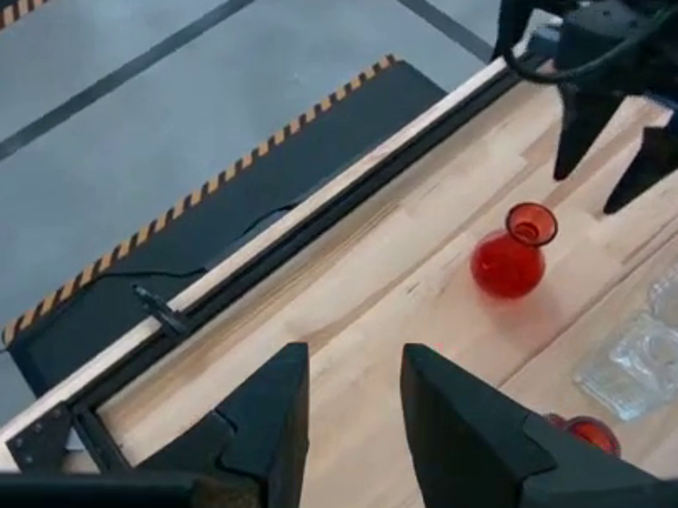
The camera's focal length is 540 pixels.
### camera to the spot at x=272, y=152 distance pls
167.6 cm

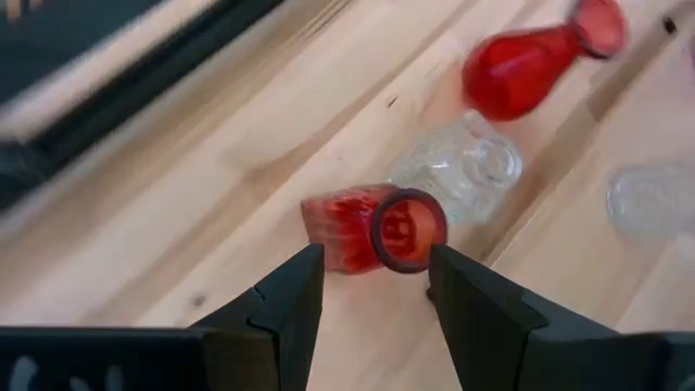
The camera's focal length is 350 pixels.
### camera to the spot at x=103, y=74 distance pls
21.1 cm

